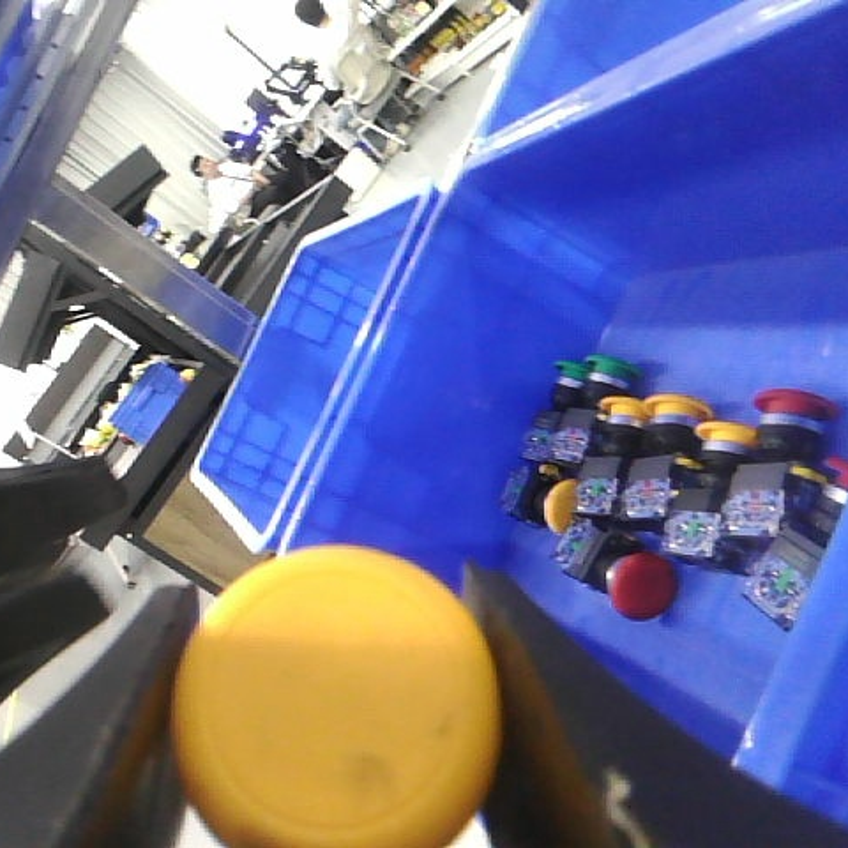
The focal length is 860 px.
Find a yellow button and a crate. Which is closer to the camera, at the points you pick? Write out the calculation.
Yellow button: pixel (338, 714), depth ~ 9.5 cm
Crate: pixel (255, 458), depth ~ 111.1 cm
Comparison: 9.5 < 111.1
Closer: yellow button
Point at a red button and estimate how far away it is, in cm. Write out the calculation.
Location: (643, 578)
Edge pixels: (643, 552), (643, 619)
Size in the image = 619 - 552 = 67 px
True size ~ 3.6 cm
Depth = focal length * true size / size in the image = 860 * 3.6 / 67 = 46.2 cm
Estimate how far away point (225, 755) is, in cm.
9.2
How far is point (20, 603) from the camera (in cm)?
26.6
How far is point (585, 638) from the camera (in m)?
0.53
